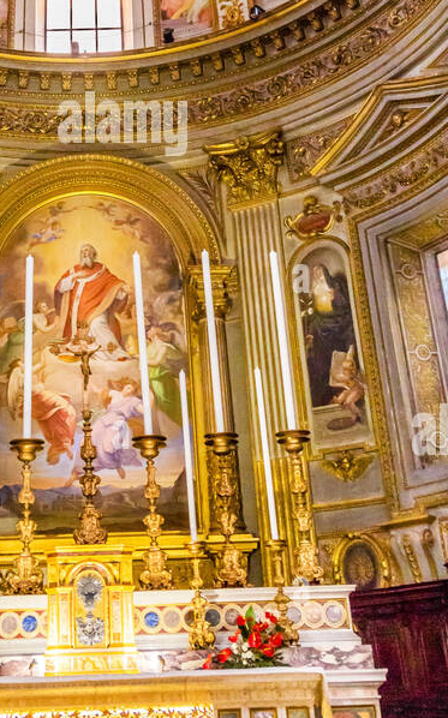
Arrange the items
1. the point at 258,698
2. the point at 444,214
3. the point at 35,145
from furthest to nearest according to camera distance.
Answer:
the point at 35,145 > the point at 444,214 > the point at 258,698

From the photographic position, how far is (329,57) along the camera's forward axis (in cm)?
1492

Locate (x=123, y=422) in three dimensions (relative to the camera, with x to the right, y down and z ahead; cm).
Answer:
(-144, 86, 1454)

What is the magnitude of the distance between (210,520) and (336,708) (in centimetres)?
500

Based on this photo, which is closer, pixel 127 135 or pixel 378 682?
pixel 378 682

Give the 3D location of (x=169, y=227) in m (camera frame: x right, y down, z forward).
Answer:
(-0.82, -2.01, 15.30)

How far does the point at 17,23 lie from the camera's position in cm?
1677

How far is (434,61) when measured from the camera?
1285 cm

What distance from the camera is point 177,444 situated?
14508 mm

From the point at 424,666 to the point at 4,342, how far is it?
716cm

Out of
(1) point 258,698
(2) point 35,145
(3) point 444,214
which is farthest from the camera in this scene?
(2) point 35,145

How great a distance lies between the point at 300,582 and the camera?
1018 cm

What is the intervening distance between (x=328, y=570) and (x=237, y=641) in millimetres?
4605

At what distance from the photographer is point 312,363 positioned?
14.2 metres

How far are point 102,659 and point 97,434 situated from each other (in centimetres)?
586

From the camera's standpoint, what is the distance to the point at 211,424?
14.3 meters

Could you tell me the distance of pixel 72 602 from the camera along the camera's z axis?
8992mm

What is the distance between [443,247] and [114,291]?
4855 millimetres

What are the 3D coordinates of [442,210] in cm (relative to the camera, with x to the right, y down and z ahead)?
(278, -192, 1305)

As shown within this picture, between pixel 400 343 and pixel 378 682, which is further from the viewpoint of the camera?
pixel 400 343

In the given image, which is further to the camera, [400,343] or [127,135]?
[127,135]

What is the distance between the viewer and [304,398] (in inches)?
555

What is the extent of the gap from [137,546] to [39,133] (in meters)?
6.82
